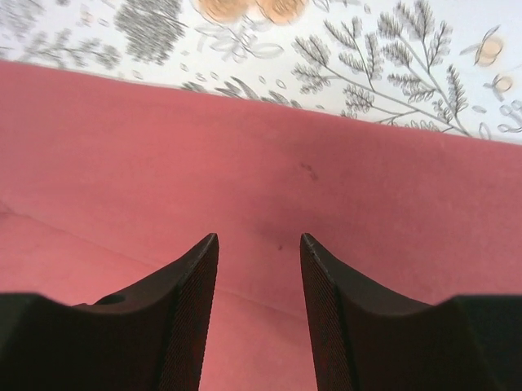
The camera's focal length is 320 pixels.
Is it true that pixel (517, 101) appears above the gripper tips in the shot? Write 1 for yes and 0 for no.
1
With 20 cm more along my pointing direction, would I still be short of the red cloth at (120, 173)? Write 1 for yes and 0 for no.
0
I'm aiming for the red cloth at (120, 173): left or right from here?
left
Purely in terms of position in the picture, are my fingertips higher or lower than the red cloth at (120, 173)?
lower
